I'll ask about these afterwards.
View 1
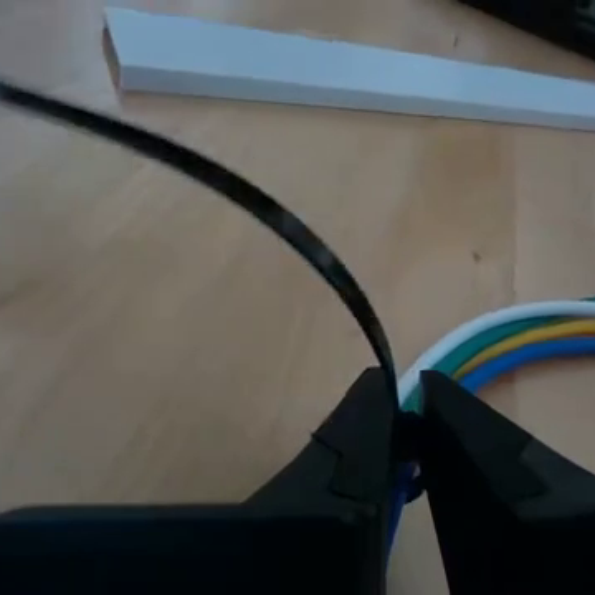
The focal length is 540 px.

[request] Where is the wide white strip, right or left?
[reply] left
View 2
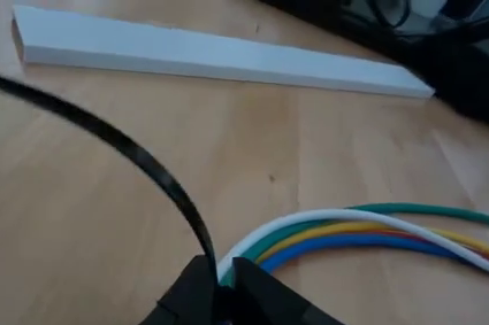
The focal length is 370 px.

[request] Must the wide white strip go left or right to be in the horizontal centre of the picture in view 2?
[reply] right
